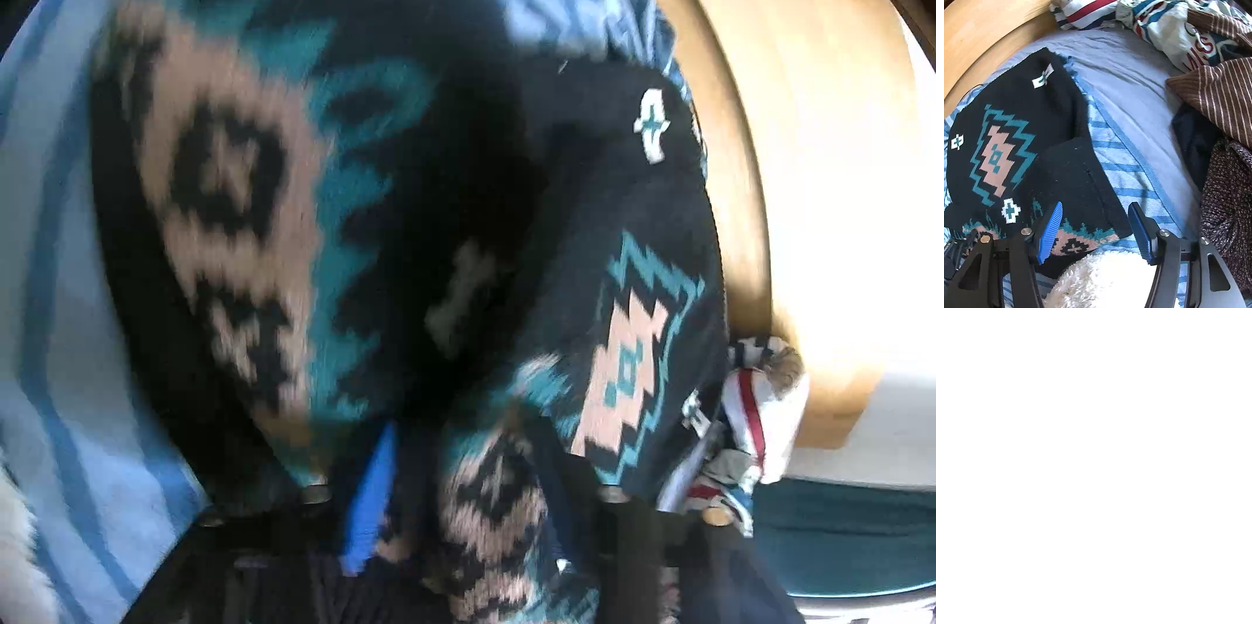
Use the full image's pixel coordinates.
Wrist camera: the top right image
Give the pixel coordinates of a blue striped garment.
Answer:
[1128, 170]

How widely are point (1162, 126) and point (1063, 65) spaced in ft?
0.870

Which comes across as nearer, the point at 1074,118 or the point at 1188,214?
the point at 1188,214

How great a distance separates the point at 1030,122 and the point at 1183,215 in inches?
12.68

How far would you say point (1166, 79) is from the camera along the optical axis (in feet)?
0.842

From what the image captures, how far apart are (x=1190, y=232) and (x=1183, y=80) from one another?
10.21 inches

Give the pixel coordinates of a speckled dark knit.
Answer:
(1239, 201)

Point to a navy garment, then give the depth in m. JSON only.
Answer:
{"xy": [1194, 147], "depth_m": 0.199}

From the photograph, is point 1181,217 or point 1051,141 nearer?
point 1181,217

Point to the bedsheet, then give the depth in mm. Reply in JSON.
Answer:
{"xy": [1128, 71], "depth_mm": 283}

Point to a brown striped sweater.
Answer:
[1234, 95]

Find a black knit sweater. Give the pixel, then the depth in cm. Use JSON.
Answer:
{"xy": [1016, 142], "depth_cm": 26.5}

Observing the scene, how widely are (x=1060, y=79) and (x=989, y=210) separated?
322mm

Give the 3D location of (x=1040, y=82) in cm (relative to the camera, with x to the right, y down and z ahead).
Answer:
(-12.9, -16.7, 28.9)

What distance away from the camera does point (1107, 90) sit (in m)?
0.273

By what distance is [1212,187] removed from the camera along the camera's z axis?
0.160 meters

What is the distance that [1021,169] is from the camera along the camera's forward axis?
246 millimetres

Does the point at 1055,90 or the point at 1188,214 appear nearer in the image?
the point at 1188,214

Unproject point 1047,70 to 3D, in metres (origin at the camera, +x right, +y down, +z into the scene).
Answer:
(-0.117, -0.199, 0.291)

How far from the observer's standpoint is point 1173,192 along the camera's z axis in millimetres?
200

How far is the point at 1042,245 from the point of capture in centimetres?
6.3

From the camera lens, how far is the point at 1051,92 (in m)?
0.276

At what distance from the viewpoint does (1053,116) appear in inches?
10.35
